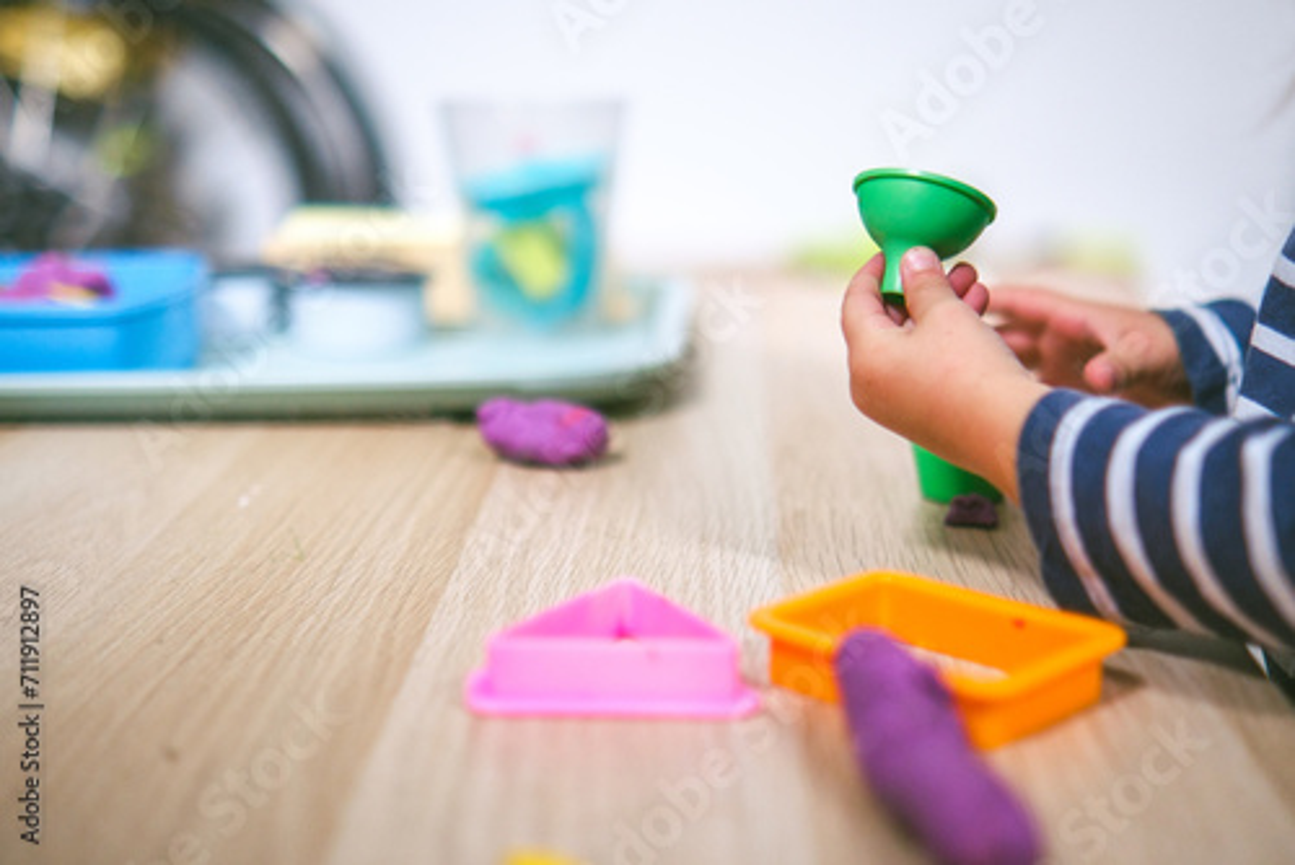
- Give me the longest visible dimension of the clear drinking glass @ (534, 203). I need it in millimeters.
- 91 millimeters.
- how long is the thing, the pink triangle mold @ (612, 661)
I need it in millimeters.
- 64 millimeters.
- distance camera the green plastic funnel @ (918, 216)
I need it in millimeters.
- 514 millimeters.
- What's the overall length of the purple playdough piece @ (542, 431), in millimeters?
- 43 millimeters.
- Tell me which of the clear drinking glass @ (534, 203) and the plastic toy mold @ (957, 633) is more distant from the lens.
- The clear drinking glass.
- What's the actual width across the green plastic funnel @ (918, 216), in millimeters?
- 36 millimeters.
